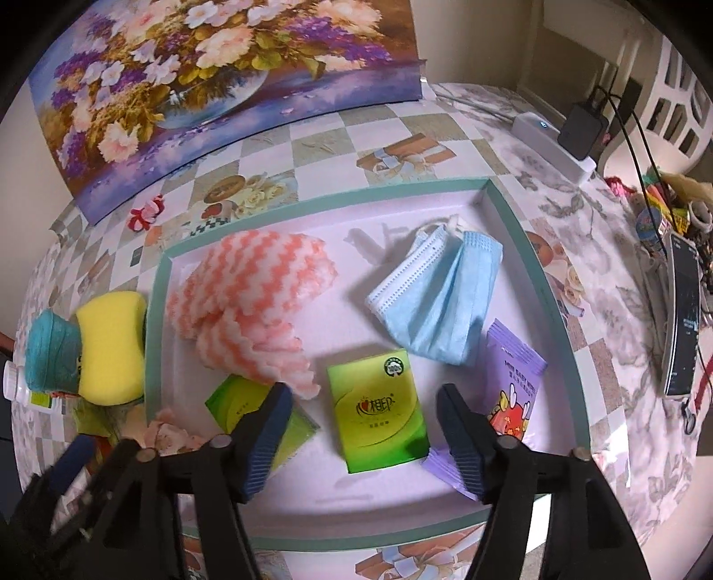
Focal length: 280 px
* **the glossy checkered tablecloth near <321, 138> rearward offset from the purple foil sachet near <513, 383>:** 13.8 cm
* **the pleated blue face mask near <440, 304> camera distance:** 16.2 cm
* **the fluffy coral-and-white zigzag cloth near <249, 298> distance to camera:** 14.8 cm
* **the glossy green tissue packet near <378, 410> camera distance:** 14.0 cm
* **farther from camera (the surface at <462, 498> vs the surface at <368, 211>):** The surface at <368, 211>
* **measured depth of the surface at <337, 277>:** 19.9 cm
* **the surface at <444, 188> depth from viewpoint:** 19.8 cm
